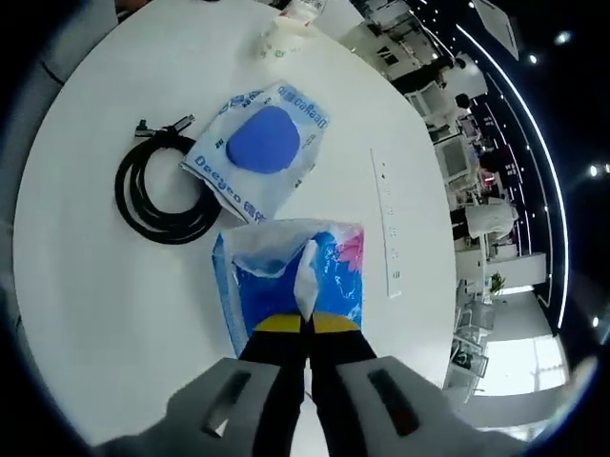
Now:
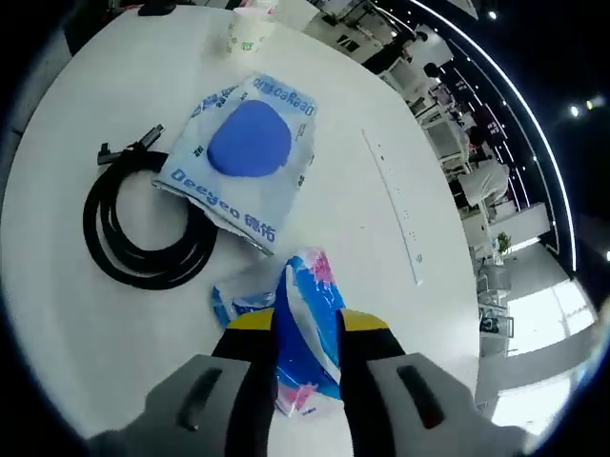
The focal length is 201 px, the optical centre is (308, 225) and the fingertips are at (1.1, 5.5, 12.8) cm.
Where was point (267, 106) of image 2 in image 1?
[285, 113]
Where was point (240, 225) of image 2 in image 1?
[240, 208]
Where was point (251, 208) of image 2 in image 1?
[251, 197]
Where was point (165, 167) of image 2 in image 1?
[191, 152]
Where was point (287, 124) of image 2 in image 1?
[299, 132]
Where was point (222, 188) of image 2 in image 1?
[232, 177]
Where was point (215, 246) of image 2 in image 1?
[217, 220]
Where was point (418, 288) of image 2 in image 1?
[390, 301]
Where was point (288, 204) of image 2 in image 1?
[282, 200]
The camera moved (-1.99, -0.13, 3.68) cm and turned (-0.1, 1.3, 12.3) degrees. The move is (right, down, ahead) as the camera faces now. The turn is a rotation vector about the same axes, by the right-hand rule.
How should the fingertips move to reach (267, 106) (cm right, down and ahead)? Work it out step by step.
In image 1: (285, 113)
Lens distortion: too large to triangulate
Depth ≈ 19.6 cm
Right of the camera ≈ -4.6 cm
Down from the camera ≈ -13.6 cm
From the fingertips = (right, down, depth) − fingertips = (-4.6, -13.6, 19.6) − (1.1, 5.5, 12.8) = (-5.7, -19.1, 6.8) cm
Between the fingers? no
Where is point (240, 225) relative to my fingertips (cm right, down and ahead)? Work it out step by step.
In image 1: (240, 208)
Lens distortion: small
With the camera's turn undone = (240, 208) rotated by (0.1, -1.3, -12.3) degrees = (233, 223)
Parallax in x = 233 − 240 = -7 px, too small to triangulate
Depth ≈ 13.8 cm
Right of the camera = (x − centre x) × depth / focal length = (240 − 308) × 13.8 / 201 = -4.7 cm
Down from the camera = (y − centre y) × depth / focal length = (225 − 225) × 13.8 / 201 = 0.0 cm
From the fingertips = (right, down, depth) − fingertips = (-4.7, 0.0, 13.8) − (1.1, 5.5, 12.8) = (-5.8, -5.5, 1.0) cm
Between the fingers? no
